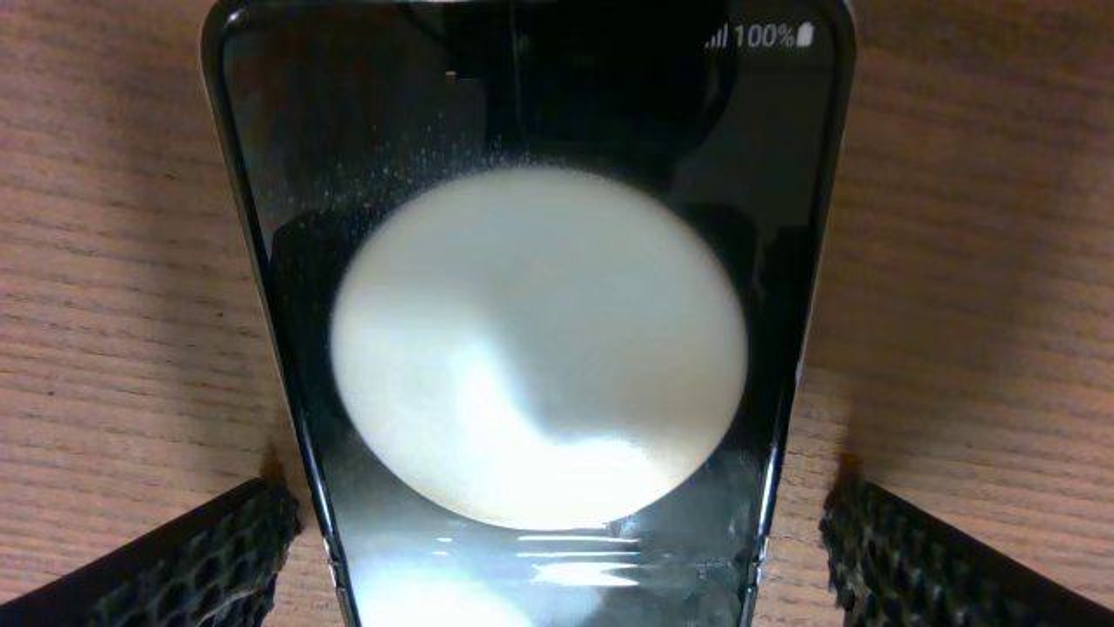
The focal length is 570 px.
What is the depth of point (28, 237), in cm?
7.7
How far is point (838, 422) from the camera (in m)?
0.088
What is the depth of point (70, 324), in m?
0.083
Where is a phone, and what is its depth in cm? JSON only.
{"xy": [380, 98], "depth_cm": 6.1}
